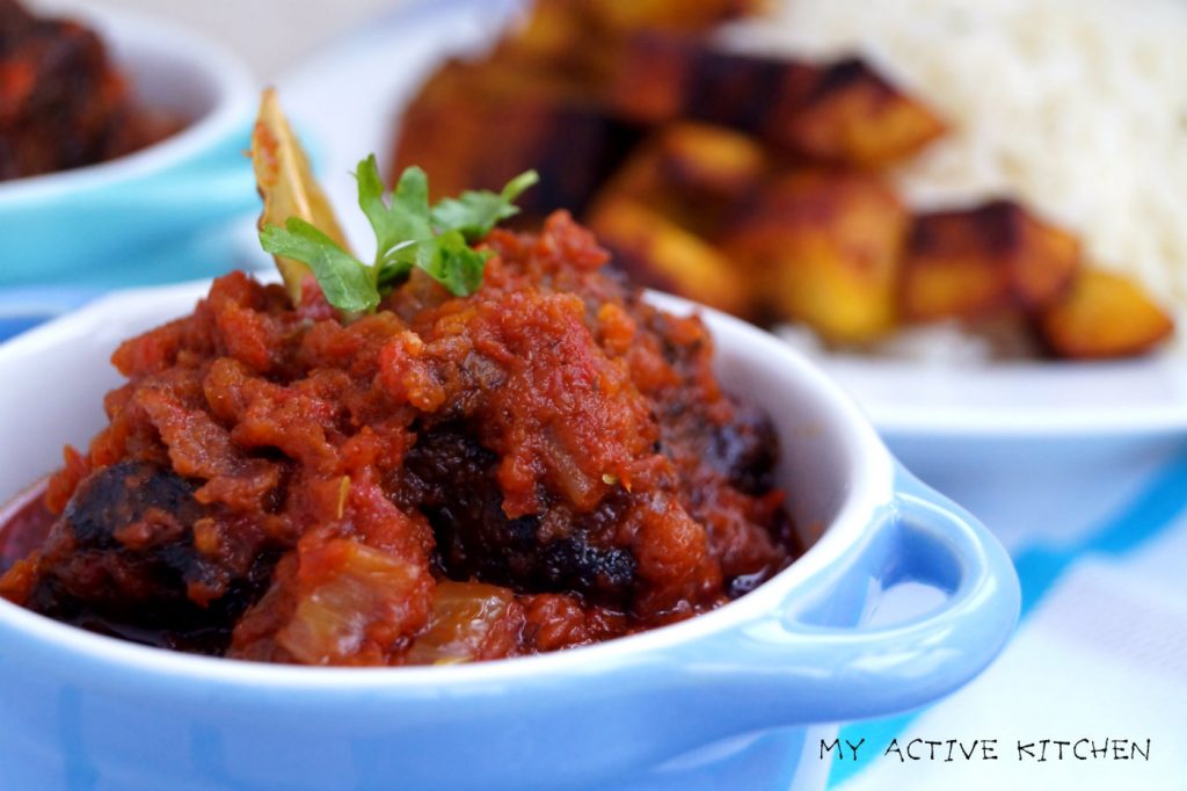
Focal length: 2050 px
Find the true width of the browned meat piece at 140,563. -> 2.2 centimeters
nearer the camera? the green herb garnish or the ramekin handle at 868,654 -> the ramekin handle
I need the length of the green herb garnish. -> 3.3 centimeters
